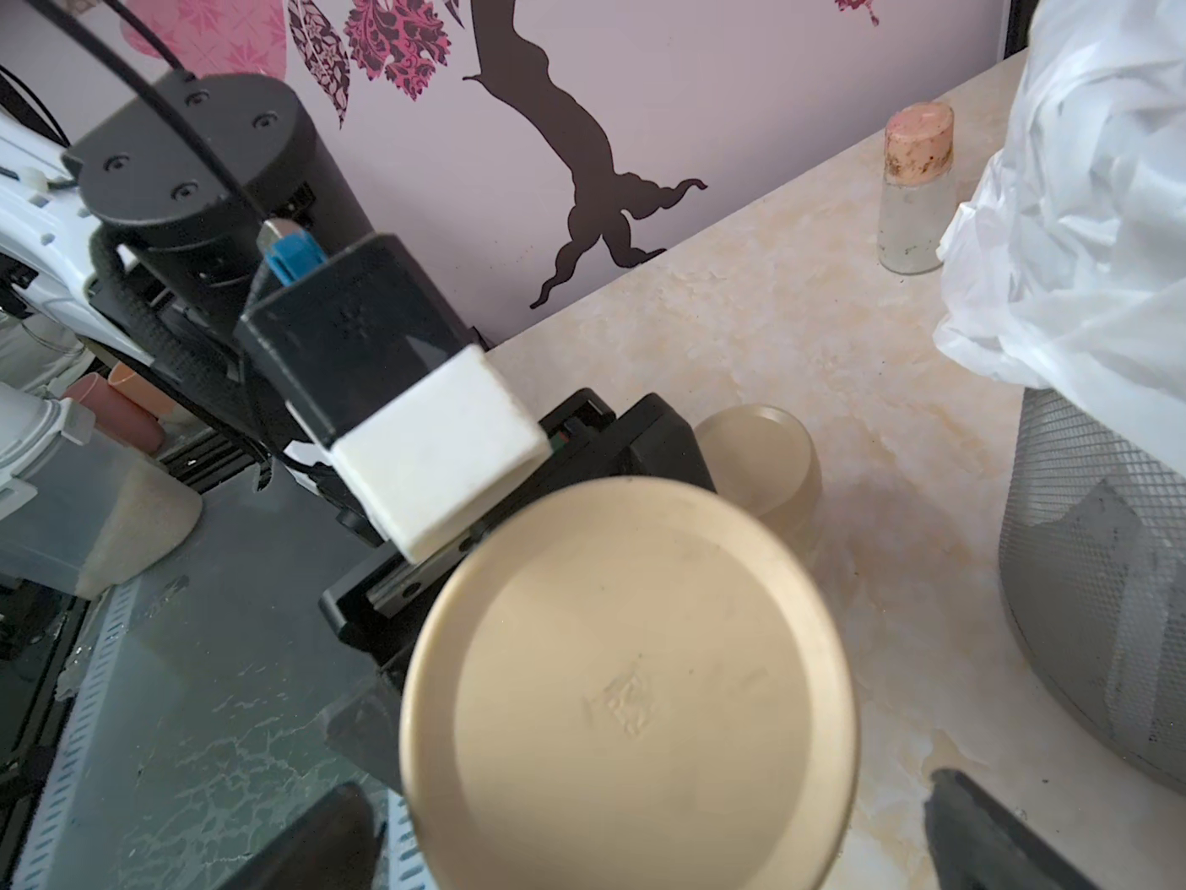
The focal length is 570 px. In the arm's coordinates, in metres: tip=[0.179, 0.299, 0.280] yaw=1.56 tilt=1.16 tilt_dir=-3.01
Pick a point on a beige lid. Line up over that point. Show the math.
Beige lid: pixel (628, 712)
Spot straight below the gripper: (671, 824)
Gap right in the picture ≈ -0.007 m
Gap up in the picture ≈ 0.018 m
Picture right, in the arm's axes = (cos(yaw), sin(yaw)) = (cos(1.56), sin(1.56)) = (0.011, 1.000)
Picture up, in the arm's axes = (-sin(yaw), cos(yaw)) = (-1.000, 0.011)
Move = gap right × picture right + gap up × picture up = -0.007 × (0.011, 1.000) + 0.018 × (-1.000, 0.011) = (-0.018, -0.007) m
Target = tip + move = (0.179, 0.299) + (-0.018, -0.007) = (0.161, 0.292) m
Length of the move = √((-0.018)² + (-0.007)²) = 0.019 m
Lined up before the move (within 0.02 m)? 0.019 < 0.02, so yes
